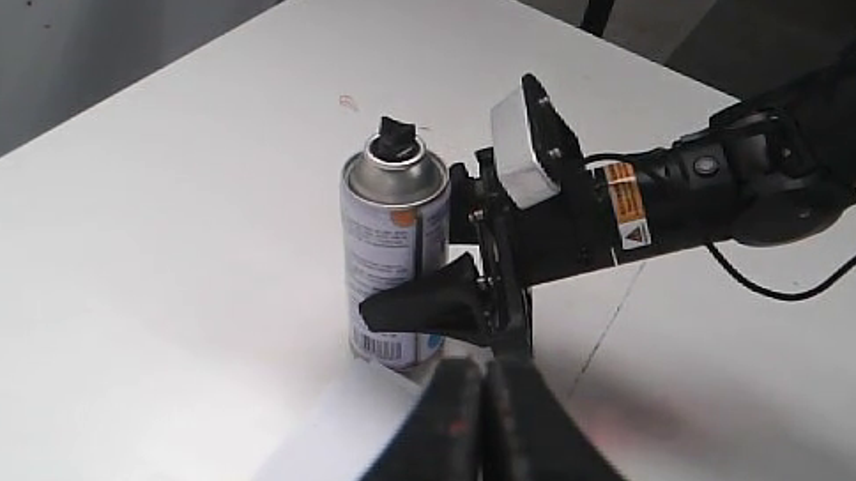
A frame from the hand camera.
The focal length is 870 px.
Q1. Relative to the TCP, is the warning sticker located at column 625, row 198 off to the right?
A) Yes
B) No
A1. A)

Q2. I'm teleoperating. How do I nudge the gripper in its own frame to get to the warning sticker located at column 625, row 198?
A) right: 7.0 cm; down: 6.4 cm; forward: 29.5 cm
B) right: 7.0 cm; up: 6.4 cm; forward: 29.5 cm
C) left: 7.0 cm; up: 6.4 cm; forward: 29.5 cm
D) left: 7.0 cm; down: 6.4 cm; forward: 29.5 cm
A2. A)

